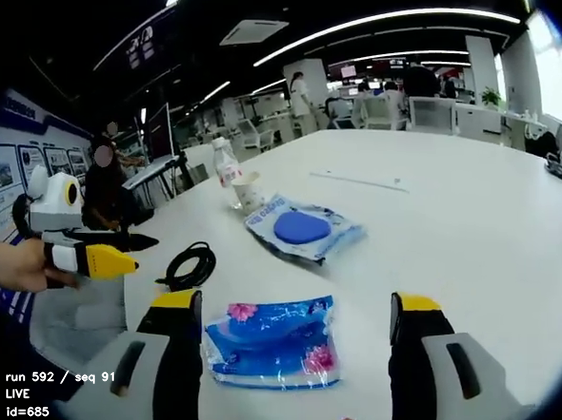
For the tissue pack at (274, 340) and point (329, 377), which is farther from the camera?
the tissue pack at (274, 340)
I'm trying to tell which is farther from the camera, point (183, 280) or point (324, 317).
point (183, 280)
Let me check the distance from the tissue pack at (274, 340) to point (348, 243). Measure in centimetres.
approximately 17.9 centimeters
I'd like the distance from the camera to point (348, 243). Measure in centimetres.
approximately 28.7 centimeters
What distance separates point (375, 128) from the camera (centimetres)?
approximately 235.4 centimeters
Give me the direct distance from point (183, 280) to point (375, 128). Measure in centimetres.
approximately 278.9 centimeters
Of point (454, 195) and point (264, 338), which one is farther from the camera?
point (454, 195)
